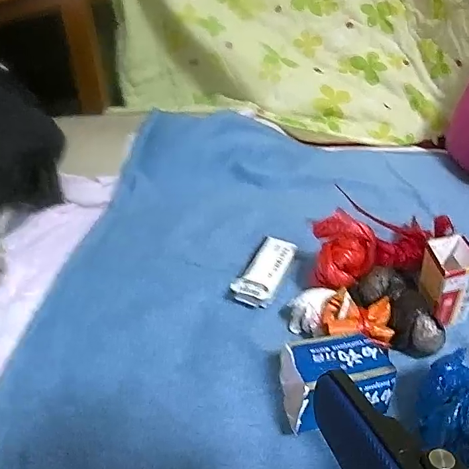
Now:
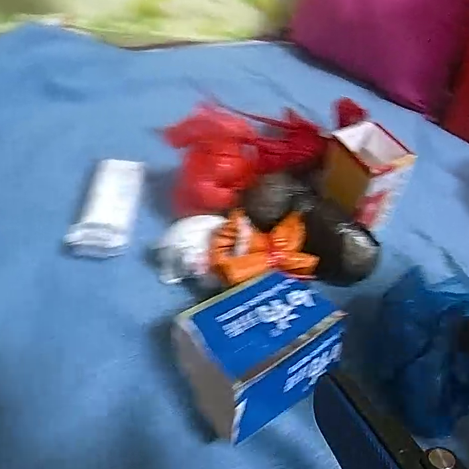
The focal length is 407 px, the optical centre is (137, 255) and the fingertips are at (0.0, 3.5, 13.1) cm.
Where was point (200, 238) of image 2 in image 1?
[318, 302]
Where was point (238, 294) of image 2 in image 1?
[329, 340]
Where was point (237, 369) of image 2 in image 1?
[312, 379]
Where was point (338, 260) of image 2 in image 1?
[409, 336]
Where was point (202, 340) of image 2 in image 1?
[297, 359]
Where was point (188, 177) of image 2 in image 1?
[322, 260]
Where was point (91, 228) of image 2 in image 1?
[249, 283]
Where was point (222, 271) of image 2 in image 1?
[327, 327]
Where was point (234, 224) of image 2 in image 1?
[340, 297]
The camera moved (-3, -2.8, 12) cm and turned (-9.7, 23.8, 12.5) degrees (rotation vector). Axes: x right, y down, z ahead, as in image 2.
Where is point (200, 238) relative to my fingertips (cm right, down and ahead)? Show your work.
Same point in image 1: (318, 302)
Lens distortion: too large to triangulate
Depth ≈ 27.4 cm
Right of the camera = (x - centre x) * depth / focal length = (200 - 137) * 27.4 / 407 = 4.2 cm
Down from the camera = (y - centre y) * depth / focal length = (238 - 255) * 27.4 / 407 = -1.1 cm
From the fingertips = (right, down, depth) - fingertips = (4.2, -1.1, 27.4) - (0.0, 3.5, 13.1) = (4.2, -4.6, 14.3) cm
Between the fingers? no
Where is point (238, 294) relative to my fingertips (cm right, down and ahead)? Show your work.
Same point in image 1: (329, 340)
Lens distortion: too large to triangulate
Depth ≈ 21.7 cm
Right of the camera ≈ 5.5 cm
Down from the camera ≈ 2.2 cm
From the fingertips = (right, down, depth) - fingertips = (5.5, 2.2, 21.7) - (0.0, 3.5, 13.1) = (5.5, -1.3, 8.6) cm
Between the fingers? no
